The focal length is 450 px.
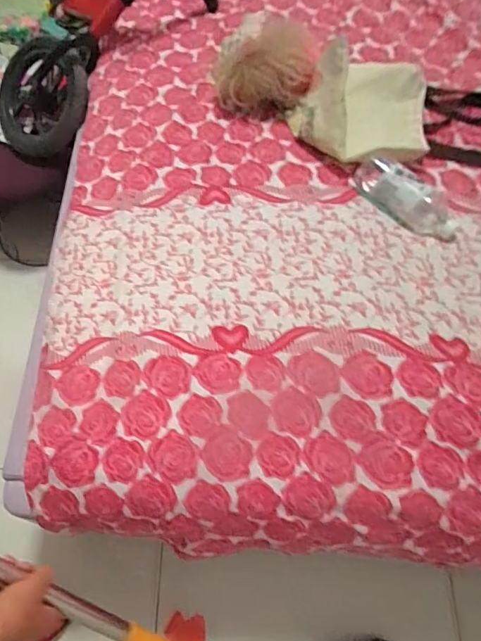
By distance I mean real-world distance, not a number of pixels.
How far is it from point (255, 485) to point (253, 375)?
0.150 meters

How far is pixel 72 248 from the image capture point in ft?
2.481

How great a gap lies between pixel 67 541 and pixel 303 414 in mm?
995

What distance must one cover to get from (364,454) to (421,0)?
108.6 centimetres

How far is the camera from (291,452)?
60.4 cm

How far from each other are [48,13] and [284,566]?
1.717 m

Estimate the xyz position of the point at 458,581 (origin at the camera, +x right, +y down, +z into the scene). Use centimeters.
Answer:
(45.8, 57.4, 103.9)

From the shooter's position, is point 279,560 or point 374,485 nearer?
point 374,485

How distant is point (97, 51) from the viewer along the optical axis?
103.5 centimetres

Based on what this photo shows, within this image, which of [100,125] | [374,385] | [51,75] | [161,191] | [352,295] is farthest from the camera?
[51,75]

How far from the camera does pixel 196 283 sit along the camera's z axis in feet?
2.350

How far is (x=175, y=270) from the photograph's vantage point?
0.726m

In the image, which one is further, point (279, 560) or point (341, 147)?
point (279, 560)

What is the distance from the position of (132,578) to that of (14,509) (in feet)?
2.538

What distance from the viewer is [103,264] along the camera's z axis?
2.362 ft

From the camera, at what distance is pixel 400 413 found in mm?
642

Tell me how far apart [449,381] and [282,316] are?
9.34 inches

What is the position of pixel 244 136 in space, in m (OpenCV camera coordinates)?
(-0.005, -0.347, 0.911)

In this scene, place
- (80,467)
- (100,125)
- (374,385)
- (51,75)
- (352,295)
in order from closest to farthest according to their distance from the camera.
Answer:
(80,467), (374,385), (352,295), (100,125), (51,75)

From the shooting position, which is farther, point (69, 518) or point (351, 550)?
point (351, 550)

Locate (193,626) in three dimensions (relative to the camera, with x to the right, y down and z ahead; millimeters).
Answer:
(-96, 612, 846)

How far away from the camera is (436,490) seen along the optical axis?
618 millimetres

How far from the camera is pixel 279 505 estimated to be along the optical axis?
0.592m
